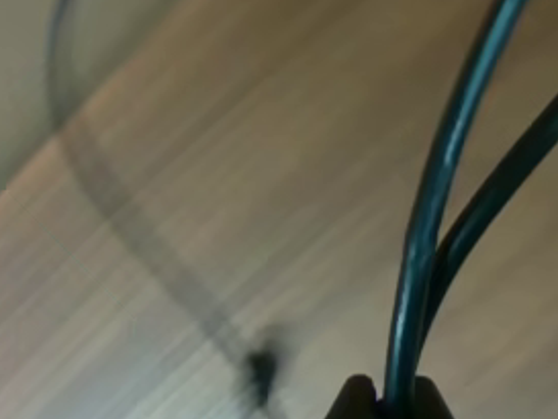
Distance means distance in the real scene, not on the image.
dist pixel 456,323 to pixel 520,66?
=> 6.7 inches.
what depth is pixel 176,399 at
=> 19.5 inches.
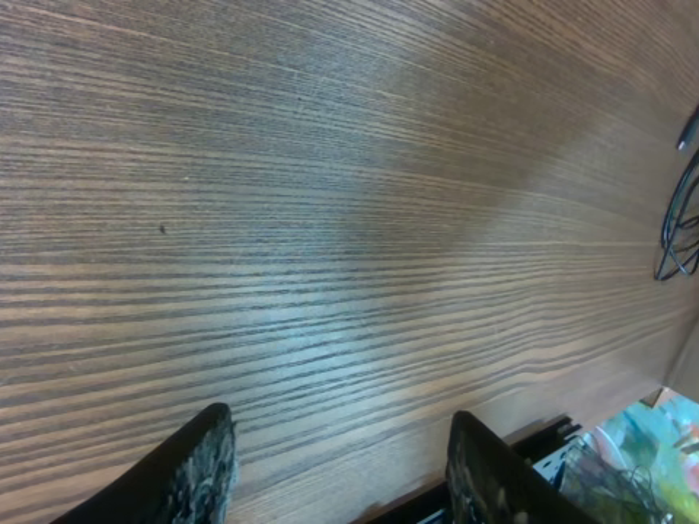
dist pixel 596,329 to pixel 19,112?
=> 20.4 inches.
what depth is pixel 674,82 at
=> 14.7 inches.
